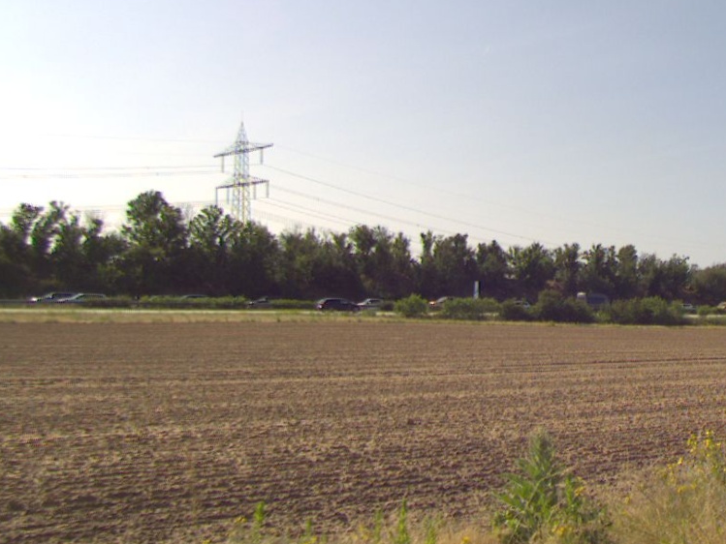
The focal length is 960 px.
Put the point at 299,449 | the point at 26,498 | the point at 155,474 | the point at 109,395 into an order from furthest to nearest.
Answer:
the point at 109,395 > the point at 299,449 > the point at 155,474 > the point at 26,498

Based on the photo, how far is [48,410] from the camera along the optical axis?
1662 cm

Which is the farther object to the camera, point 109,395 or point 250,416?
point 109,395

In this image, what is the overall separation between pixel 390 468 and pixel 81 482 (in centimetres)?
314

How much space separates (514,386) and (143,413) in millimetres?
8898

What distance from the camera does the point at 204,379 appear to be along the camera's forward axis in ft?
79.7

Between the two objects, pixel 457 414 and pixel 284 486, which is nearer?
pixel 284 486

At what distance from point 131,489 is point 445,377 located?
16.5 m

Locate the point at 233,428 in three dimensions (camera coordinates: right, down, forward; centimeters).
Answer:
(-181, 218, 1436)

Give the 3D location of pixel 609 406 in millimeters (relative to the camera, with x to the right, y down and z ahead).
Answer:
(4625, 2435, 17569)

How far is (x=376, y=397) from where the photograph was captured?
63.2 ft

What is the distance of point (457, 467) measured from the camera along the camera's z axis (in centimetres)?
1096

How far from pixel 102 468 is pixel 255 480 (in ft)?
5.61

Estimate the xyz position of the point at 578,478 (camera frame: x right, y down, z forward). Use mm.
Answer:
(2327, 2157, 10117)

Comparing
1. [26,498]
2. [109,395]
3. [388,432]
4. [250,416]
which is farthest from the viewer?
[109,395]

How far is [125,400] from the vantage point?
1856cm

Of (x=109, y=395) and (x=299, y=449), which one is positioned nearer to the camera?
(x=299, y=449)

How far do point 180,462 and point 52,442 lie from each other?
8.04ft

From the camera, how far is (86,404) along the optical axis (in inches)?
703

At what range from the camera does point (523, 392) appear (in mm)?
20281

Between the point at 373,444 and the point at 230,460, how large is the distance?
190 cm

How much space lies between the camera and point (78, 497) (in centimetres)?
940

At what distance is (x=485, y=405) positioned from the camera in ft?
58.5
